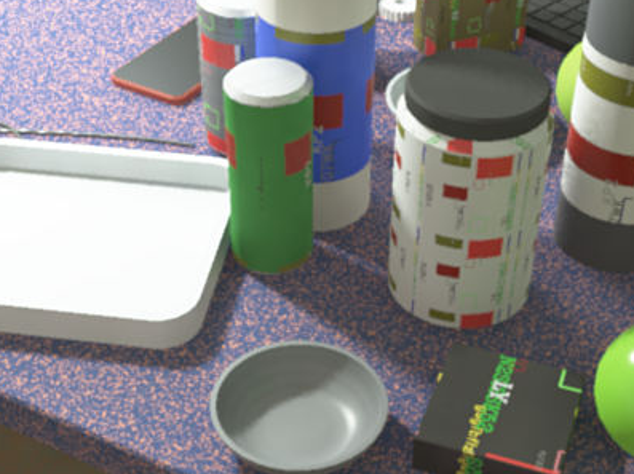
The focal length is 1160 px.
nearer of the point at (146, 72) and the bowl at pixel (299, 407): The bowl at pixel (299, 407).
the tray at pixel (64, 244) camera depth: 30 inches.
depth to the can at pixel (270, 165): 27 inches.
